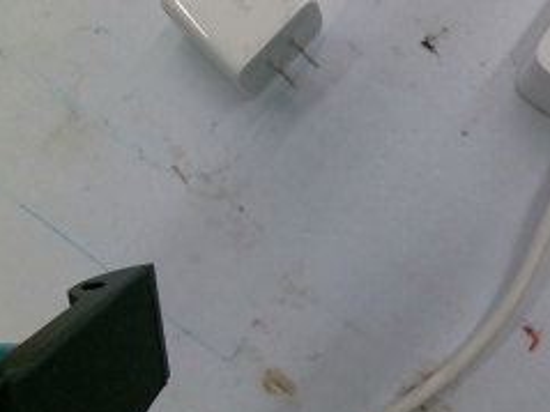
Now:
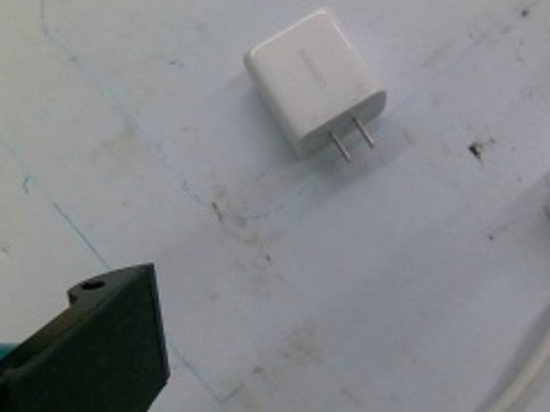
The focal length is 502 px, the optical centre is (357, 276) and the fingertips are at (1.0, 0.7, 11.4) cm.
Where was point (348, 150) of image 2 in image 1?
[295, 77]
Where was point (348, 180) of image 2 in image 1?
[303, 109]
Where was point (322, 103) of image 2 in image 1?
[251, 31]
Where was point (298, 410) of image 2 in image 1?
[305, 353]
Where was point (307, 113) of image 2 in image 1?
[239, 47]
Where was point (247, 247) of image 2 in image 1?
[217, 202]
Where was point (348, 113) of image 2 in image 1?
[282, 36]
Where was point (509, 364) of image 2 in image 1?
[509, 261]
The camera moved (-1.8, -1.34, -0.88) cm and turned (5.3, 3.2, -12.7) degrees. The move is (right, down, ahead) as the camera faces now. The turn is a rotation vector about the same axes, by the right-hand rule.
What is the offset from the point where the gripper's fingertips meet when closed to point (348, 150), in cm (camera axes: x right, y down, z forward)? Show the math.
In image 1: (295, 77)
Lens distortion: small
With the camera's turn undone = (295, 77) rotated by (-5.3, -3.2, 12.7) degrees = (308, 116)
Parallax in x = 308 - 348 = -40 px
Pixels from centre = 308 - 357 = -49 px
Depth = (focal length · move right - pixels from centre · move ahead) / parallax = (502 · (-1.8) - (-49) · (-0.88)) / (-40) = (-903.6 - 43.12) / (-40) = -946.72 / (-40) = 23.7 cm
Right of the camera = (x - centre x) · depth / focal length = (348 - 357) · 23.7 / 502 = -0.4 cm
Down from the camera = (y - centre y) · depth / focal length = (150 - 276) · 23.7 / 502 = -5.9 cm
Offset = (right, down, depth) - fingertips = (-0.4, -5.9, 23.7) - (1.0, 0.7, 11.4) = (-1.4, -6.6, 12.3) cm
Would the fingertips close on that exact spot? no
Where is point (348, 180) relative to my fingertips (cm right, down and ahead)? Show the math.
In image 1: (303, 109)
Lens distortion: small
With the camera's turn undone = (303, 109) rotated by (-5.3, -3.2, 12.7) degrees = (309, 147)
Parallax in x = 309 - 348 = -39 px
Pixels from centre = 309 - 357 = -48 px
Depth = (focal length · move right - pixels from centre · move ahead) / parallax = (502 · (-1.8) - (-48) · (-0.88)) / (-39) = (-903.6 - 42.24) / (-39) = -945.84 / (-39) = 24.3 cm
Right of the camera = (x - centre x) · depth / focal length = (348 - 357) · 24.3 / 502 = -0.4 cm
Down from the camera = (y - centre y) · depth / focal length = (180 - 276) · 24.3 / 502 = -4.6 cm
Offset = (right, down, depth) - fingertips = (-0.4, -4.6, 24.3) - (1.0, 0.7, 11.4) = (-1.4, -5.3, 12.9) cm
Would the fingertips close on that exact spot? no
